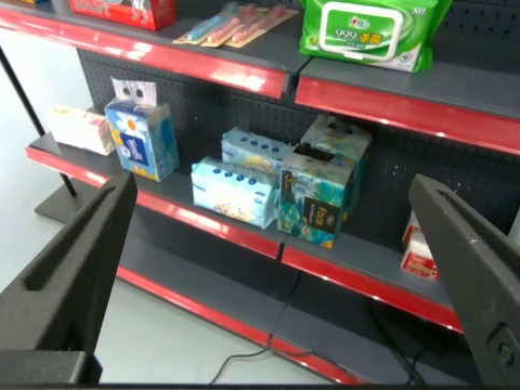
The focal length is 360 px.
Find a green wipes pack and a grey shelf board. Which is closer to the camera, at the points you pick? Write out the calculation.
Green wipes pack: pixel (365, 31), depth ≈ 51.5 cm
Grey shelf board: pixel (327, 324), depth ≈ 104.3 cm
Comparison: 51.5 < 104.3
Answer: green wipes pack
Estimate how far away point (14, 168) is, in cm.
168.4
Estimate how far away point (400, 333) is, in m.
1.028
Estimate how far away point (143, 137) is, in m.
0.851
